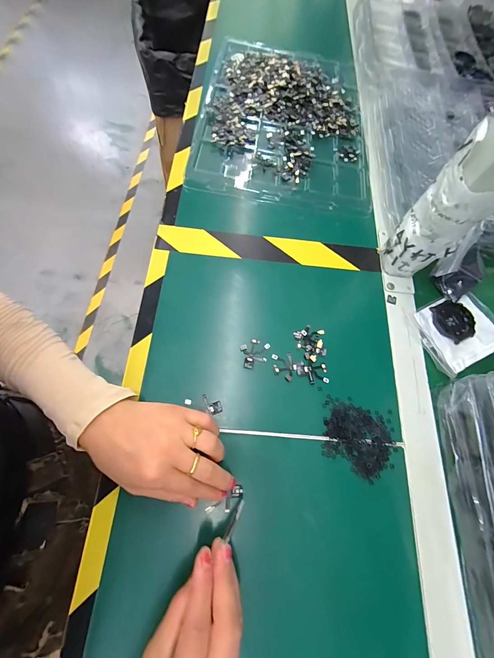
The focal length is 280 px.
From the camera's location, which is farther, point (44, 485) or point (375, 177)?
point (375, 177)

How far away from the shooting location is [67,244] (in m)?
1.263

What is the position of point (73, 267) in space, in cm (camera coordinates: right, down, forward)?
(-73.3, -25.9, 120.5)

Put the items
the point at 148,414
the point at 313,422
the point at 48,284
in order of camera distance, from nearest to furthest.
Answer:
the point at 148,414
the point at 313,422
the point at 48,284

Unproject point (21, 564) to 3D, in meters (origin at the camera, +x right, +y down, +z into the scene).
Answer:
(-0.238, 0.249, 0.301)

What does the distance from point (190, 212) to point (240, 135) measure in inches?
6.27

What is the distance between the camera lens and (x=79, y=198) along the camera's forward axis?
4.479 ft

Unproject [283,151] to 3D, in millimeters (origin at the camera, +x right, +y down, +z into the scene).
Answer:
(57, -276, 443)

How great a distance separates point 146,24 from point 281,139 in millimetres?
796

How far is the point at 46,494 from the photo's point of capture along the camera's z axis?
0.319m

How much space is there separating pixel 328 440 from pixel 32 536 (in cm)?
33.9

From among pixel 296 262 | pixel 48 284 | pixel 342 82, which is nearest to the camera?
pixel 296 262

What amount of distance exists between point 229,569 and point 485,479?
24.4 cm

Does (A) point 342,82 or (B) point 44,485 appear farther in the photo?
(A) point 342,82

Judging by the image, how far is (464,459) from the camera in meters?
0.287

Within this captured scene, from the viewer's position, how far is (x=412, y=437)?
0.304 meters

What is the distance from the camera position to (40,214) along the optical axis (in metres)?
1.346

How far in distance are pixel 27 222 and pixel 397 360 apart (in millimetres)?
1655

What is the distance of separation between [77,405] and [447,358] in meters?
0.409

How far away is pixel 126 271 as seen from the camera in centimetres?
123.8

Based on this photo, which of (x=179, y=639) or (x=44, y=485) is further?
(x=44, y=485)

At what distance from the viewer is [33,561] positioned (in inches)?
12.20

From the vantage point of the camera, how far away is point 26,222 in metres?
1.333
